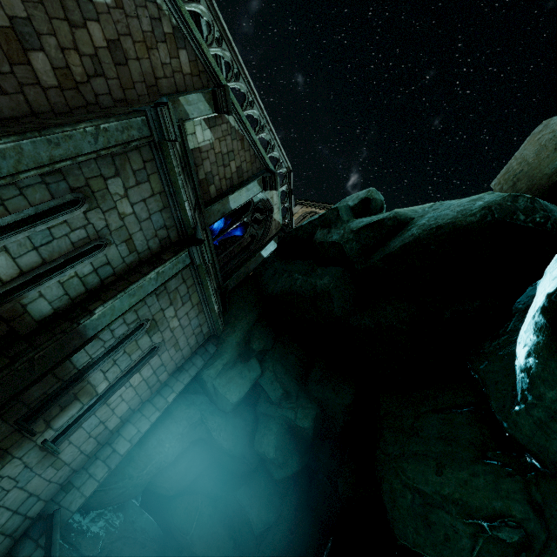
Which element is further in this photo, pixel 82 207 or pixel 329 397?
pixel 329 397

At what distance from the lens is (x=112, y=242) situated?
6.08m

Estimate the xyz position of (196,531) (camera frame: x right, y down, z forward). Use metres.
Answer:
(-3.28, 10.08, 11.10)

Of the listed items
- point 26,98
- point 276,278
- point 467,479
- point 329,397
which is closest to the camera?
point 26,98

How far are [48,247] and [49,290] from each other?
0.82 meters

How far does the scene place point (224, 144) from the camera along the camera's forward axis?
31.9 feet

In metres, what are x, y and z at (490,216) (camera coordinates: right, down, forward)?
(4.80, -1.41, 6.31)

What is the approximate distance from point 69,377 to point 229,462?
8112 mm

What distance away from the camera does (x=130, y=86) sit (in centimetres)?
655

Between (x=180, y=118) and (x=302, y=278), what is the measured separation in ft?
19.5

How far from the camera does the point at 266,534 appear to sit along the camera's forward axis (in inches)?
438

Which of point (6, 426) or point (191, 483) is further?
point (191, 483)

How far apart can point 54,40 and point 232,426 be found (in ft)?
37.6

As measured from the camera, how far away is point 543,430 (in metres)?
4.78

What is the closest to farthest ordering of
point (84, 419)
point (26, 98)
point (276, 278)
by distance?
point (26, 98) < point (84, 419) < point (276, 278)

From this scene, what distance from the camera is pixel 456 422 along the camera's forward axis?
23.4ft

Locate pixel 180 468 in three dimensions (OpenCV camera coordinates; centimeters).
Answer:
(-347, 673, 986)

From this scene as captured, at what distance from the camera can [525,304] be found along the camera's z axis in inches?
249

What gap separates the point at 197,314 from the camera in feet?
30.2

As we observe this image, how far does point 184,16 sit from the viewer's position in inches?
278

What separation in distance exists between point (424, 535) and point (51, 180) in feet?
34.8

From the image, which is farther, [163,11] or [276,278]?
[276,278]

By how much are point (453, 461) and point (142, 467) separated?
8545 millimetres
